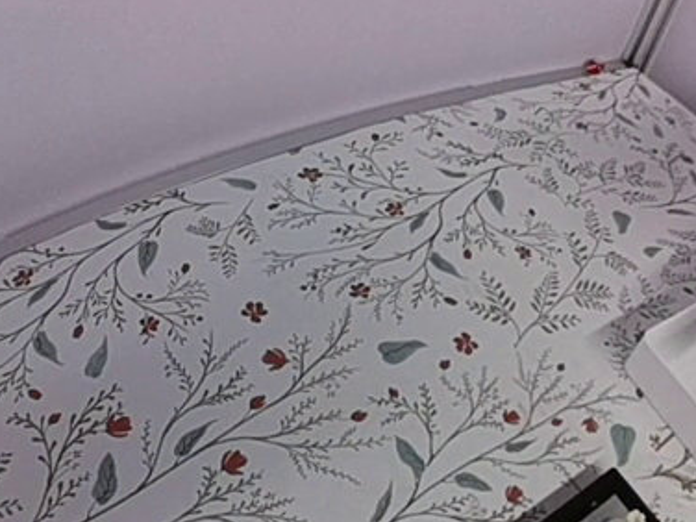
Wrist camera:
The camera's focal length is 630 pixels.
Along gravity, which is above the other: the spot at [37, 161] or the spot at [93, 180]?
Of the spot at [37, 161] and the spot at [93, 180], the spot at [37, 161] is higher.
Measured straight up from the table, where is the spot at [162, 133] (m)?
Measured up from the table, the spot at [162, 133] is at 0.022 metres.
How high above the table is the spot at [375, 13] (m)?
Relative to the table, the height of the spot at [375, 13] is 0.091 metres.
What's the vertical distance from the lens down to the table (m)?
The camera is 0.334 metres above the table.
